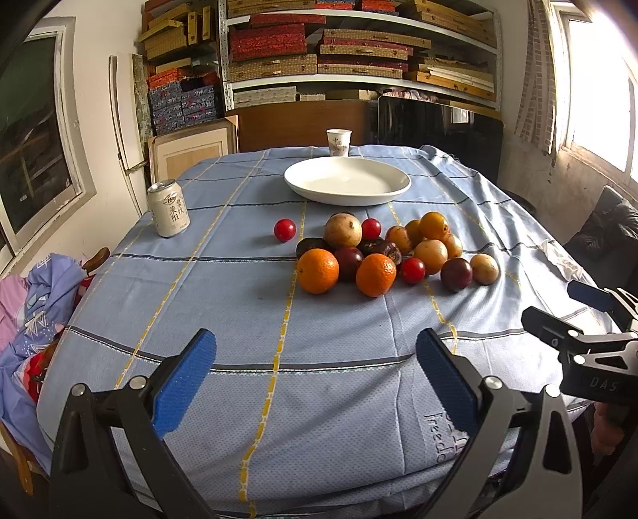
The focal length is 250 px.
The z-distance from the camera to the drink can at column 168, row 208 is 34.8 cm.
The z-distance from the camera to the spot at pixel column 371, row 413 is 14.6 cm.
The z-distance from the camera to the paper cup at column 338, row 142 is 64.5 cm.
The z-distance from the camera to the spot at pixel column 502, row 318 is 21.4 cm.
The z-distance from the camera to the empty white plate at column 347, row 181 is 52.3 cm.
